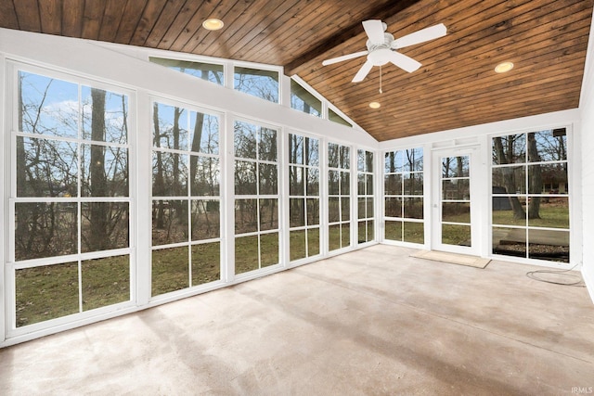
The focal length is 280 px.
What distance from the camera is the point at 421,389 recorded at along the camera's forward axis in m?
1.79

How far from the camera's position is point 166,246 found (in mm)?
3254

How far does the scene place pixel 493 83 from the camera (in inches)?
157

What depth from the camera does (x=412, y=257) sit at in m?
5.31

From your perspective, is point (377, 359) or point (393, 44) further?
point (393, 44)

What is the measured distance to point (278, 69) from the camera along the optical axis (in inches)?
175

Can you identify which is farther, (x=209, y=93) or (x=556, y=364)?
(x=209, y=93)

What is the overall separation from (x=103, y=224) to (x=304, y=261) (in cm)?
304

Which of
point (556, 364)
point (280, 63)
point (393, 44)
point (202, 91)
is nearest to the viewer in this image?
point (556, 364)

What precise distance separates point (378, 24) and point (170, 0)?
1.75 m

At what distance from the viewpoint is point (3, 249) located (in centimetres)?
231

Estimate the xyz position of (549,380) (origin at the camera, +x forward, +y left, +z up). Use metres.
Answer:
(1.86, -1.68, -1.22)

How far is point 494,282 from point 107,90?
5.26 metres

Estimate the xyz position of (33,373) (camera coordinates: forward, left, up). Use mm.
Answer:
(1984, 1865, -1243)

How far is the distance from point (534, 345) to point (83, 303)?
4.05 metres

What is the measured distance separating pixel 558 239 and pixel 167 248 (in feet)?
19.1

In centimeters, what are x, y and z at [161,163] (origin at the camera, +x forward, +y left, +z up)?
(323, 157, 40)

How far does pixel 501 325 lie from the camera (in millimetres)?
2611

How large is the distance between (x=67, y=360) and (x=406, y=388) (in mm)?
2482

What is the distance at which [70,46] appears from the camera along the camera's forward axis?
2.60 meters

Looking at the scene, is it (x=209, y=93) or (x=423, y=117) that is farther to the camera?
(x=423, y=117)

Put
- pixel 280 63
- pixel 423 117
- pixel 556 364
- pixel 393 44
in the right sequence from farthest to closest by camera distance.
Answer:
pixel 423 117
pixel 280 63
pixel 393 44
pixel 556 364

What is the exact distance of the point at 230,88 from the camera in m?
3.82
